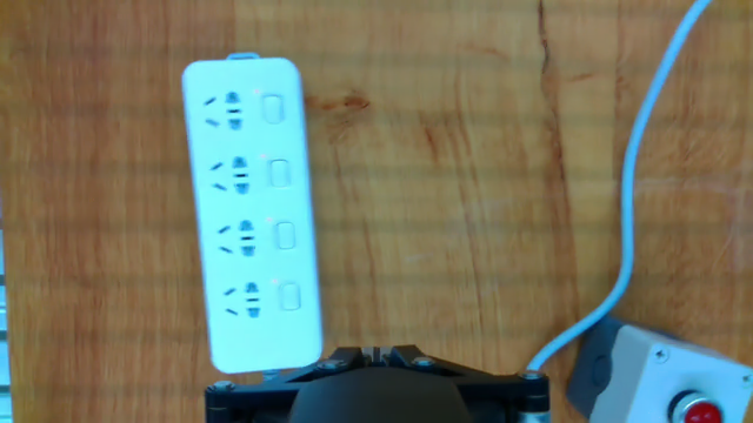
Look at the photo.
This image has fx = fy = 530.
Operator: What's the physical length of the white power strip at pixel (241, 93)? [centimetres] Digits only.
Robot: 21
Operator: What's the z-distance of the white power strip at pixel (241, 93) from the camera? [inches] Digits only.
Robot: 14
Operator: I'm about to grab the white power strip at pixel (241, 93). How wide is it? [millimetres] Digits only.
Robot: 75
